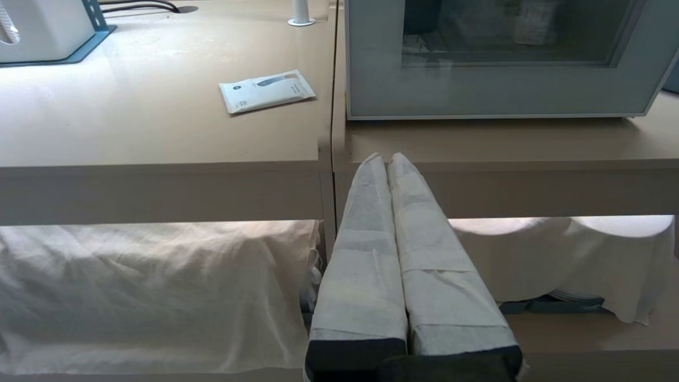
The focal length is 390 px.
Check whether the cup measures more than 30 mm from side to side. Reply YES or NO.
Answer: YES
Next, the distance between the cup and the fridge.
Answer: About 92 mm, straight-line.
